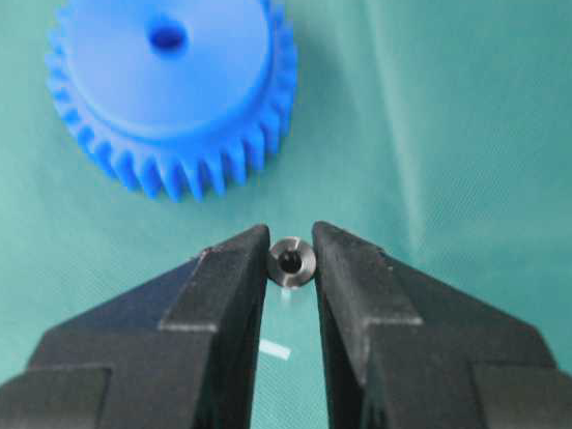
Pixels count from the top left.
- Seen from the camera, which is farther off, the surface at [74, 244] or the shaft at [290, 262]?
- the surface at [74, 244]
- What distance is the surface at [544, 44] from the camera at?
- 28.5 cm
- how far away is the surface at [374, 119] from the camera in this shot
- 27.4 cm
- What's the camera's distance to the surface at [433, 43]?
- 28.4 cm
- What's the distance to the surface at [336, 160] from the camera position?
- 26.9 cm
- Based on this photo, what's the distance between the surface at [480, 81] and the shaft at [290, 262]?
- 16.2 cm
